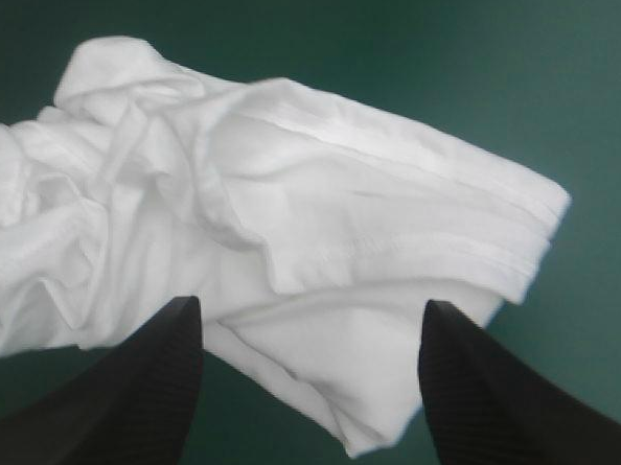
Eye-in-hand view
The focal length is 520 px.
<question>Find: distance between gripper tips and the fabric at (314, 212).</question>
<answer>4.0 in</answer>
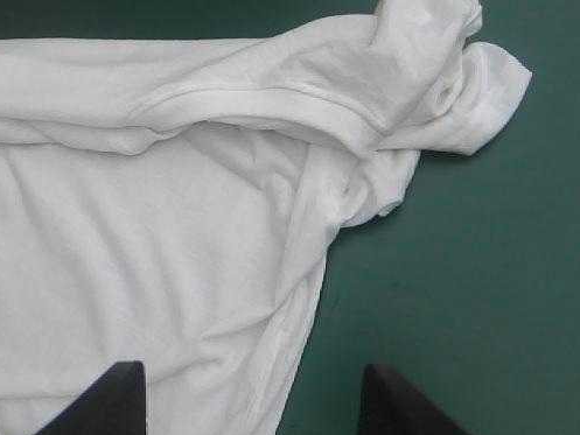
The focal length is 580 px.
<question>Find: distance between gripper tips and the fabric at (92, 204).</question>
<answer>12.0 in</answer>
